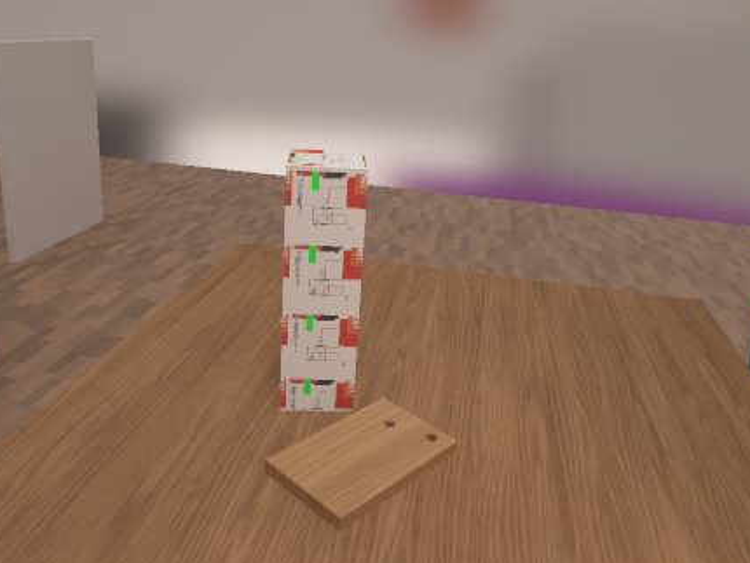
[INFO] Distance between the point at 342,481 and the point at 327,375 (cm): 12.2
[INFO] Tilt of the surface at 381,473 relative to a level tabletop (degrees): 0
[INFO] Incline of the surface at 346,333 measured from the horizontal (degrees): 90
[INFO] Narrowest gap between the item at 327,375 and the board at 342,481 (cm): 1.5
